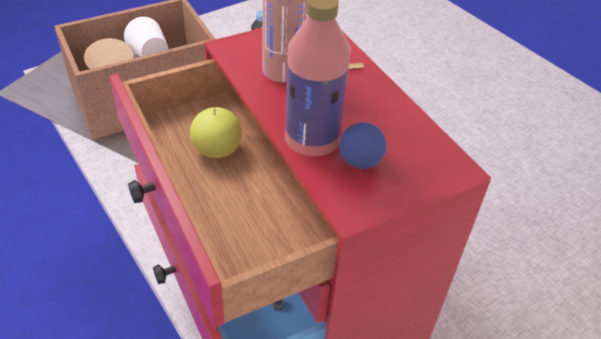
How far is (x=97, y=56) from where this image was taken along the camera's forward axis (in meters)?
1.28

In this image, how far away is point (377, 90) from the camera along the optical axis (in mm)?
759

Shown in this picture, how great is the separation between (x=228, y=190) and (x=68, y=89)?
836 mm

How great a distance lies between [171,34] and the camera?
1430 mm

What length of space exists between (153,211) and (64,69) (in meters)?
0.78

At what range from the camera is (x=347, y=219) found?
0.61 m

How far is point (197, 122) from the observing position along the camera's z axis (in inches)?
29.23

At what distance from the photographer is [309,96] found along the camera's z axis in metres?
0.61

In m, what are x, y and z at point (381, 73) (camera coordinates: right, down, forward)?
(0.106, -0.125, 0.785)

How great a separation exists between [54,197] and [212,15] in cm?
108.8

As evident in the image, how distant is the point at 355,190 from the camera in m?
0.64

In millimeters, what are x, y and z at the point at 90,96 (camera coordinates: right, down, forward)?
(-430, -150, 1212)

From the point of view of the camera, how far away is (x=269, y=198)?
732mm

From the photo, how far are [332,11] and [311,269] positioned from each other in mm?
261

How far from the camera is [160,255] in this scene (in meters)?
1.08

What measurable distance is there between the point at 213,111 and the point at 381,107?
0.21 m

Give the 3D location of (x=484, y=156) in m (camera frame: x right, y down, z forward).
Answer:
(0.398, -0.029, 1.306)
